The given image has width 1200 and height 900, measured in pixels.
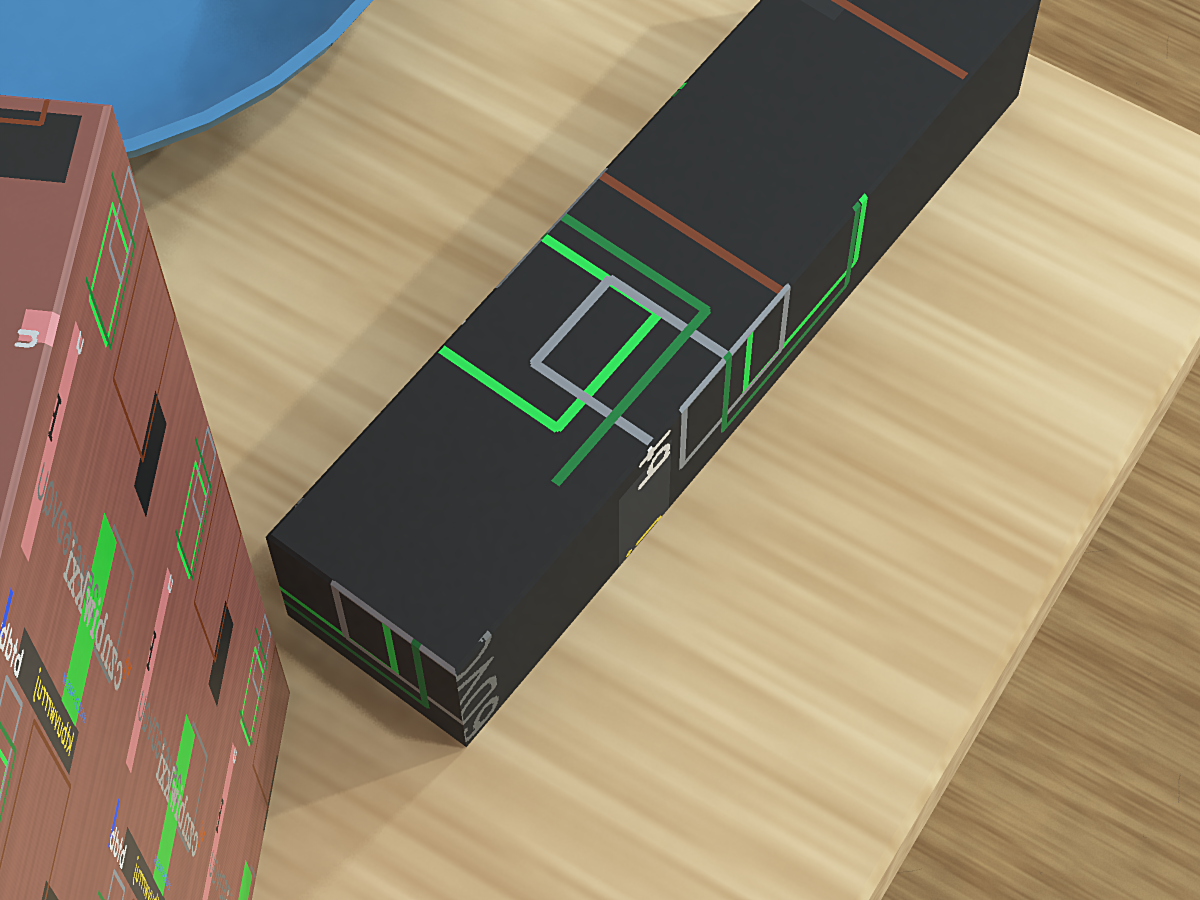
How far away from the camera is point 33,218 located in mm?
315

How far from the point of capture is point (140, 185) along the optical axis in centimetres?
55.5

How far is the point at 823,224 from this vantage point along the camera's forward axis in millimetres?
505

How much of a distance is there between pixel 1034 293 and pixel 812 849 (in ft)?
0.437

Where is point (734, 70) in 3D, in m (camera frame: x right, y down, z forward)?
(0.028, -0.078, 0.522)

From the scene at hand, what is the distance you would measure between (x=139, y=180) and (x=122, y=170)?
227 millimetres

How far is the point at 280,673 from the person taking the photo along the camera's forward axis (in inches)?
19.14

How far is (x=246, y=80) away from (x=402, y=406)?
9.9 cm

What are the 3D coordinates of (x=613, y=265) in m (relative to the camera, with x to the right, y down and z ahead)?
(0.003, -0.036, 0.501)

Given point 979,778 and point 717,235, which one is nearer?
point 717,235

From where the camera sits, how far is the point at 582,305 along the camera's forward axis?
49.6 cm

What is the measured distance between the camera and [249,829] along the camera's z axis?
1.542ft

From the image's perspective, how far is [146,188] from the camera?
0.555 metres

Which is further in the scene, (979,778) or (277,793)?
(979,778)

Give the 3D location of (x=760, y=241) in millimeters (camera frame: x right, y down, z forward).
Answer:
(32, -41, 503)

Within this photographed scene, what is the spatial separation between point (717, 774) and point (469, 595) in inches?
2.49

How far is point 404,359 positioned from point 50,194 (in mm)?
220

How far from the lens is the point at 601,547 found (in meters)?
0.492

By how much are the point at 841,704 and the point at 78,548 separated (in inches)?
8.16

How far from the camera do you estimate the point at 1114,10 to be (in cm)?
172.0

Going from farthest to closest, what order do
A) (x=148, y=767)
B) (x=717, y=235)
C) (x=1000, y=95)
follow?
(x=1000, y=95) > (x=717, y=235) > (x=148, y=767)

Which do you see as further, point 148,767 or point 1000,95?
point 1000,95

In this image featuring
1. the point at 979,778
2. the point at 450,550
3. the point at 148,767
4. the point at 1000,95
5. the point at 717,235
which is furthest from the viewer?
the point at 979,778
